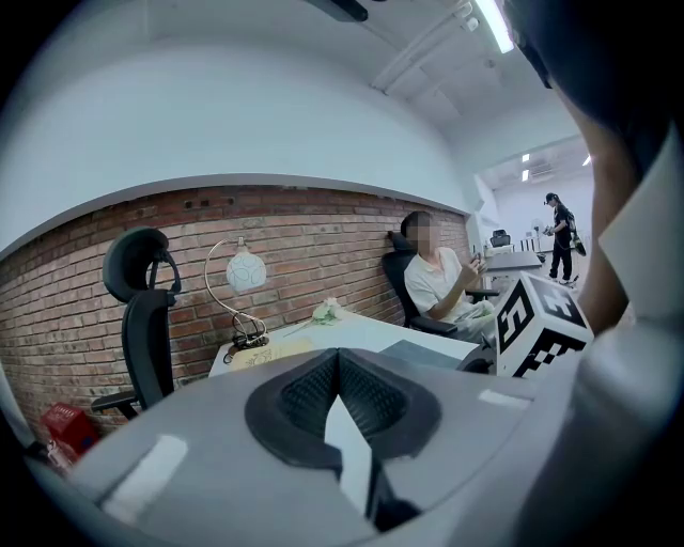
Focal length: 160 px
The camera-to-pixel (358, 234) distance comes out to 39in.
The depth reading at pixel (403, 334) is 18in.
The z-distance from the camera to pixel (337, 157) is 31in.
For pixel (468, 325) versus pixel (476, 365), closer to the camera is pixel (476, 365).
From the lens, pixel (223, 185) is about 23in away.
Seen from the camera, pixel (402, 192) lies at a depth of 42in.
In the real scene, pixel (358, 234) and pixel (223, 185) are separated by 30in, point to point.
